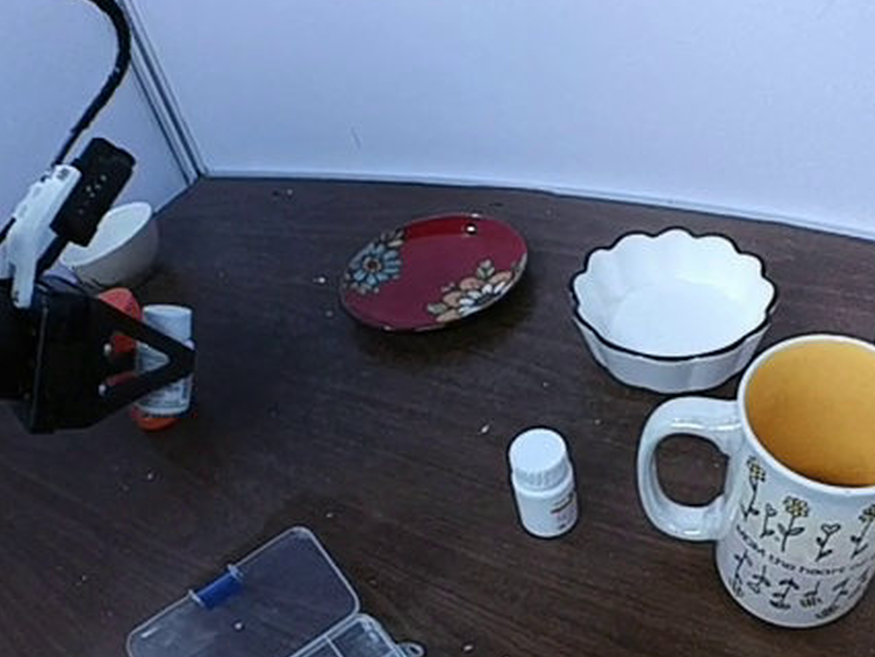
Operator: If the white-capped bottle at (540, 454) were set centered on the pill box at (274, 643), would some of the pill box at (274, 643) still show around it when seen from above?
Robot: yes
Operator: If each were laid down on its own shelf, which would need the shorter shelf, the white-capped bottle at (540, 454) or the pill box at (274, 643)?
Robot: the white-capped bottle
